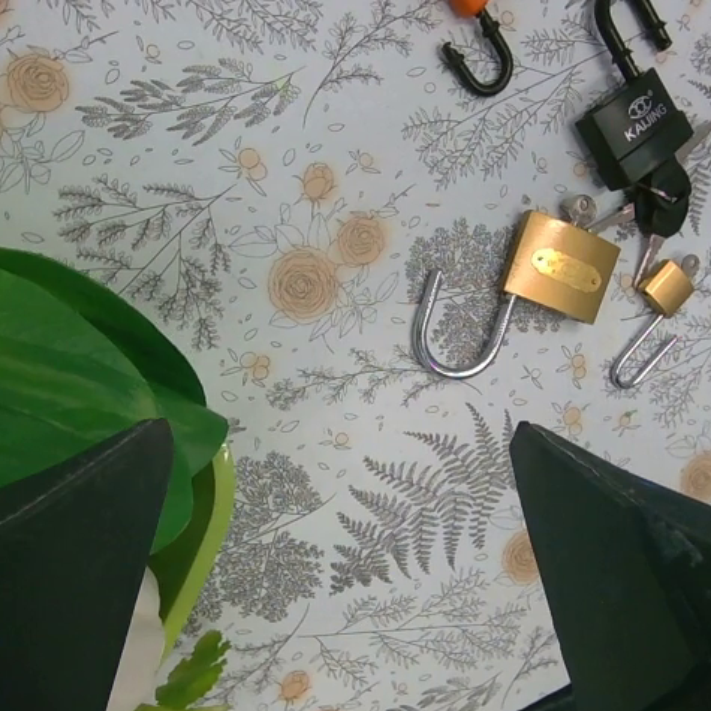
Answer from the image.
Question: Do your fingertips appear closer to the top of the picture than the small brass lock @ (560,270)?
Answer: No.

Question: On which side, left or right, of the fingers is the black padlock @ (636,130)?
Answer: Right.

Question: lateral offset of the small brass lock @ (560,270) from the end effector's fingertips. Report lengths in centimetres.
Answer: Just about 12.6cm to the right.

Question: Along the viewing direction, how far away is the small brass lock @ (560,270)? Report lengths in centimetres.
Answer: Around 34.6cm.

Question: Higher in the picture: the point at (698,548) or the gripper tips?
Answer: The gripper tips are higher in the picture.

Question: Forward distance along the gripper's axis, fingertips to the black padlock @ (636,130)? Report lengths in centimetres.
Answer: Close to 23.5cm.

